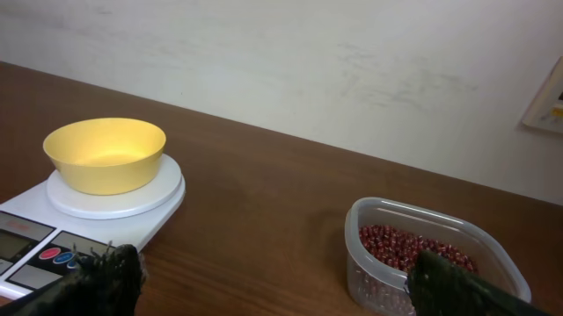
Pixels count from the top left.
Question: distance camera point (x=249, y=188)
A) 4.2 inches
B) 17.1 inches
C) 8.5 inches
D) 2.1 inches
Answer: B)

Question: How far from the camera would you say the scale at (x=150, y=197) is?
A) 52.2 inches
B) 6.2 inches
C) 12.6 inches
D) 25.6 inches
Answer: C)

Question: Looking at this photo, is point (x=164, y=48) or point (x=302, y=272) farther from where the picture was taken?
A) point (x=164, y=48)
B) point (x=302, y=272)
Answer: A)

